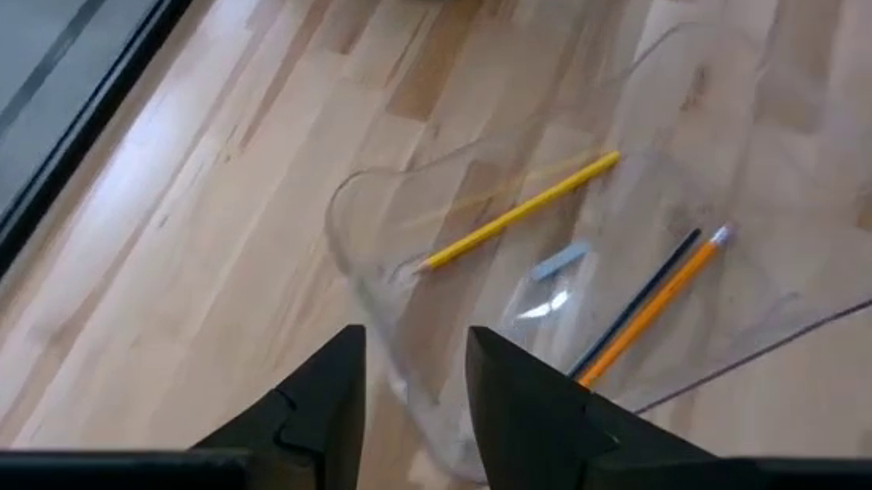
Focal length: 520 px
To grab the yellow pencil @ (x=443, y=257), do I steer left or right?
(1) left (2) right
(2) right
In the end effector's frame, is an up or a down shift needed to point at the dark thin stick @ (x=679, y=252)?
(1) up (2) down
(2) down
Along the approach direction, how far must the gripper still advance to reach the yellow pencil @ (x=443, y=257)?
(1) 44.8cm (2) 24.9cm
(2) 24.9cm
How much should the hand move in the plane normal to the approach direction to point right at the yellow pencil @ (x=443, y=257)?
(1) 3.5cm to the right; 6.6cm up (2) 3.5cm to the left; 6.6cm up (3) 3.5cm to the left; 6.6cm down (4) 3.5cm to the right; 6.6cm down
(4) 3.5cm to the right; 6.6cm down
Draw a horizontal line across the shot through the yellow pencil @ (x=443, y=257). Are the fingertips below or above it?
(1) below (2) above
(1) below
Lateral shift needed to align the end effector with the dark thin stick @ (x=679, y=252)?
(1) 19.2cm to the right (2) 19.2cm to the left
(1) 19.2cm to the right
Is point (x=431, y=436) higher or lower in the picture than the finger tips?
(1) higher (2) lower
(2) lower
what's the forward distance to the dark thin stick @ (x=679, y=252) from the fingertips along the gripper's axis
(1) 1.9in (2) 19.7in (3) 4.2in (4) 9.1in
(4) 9.1in
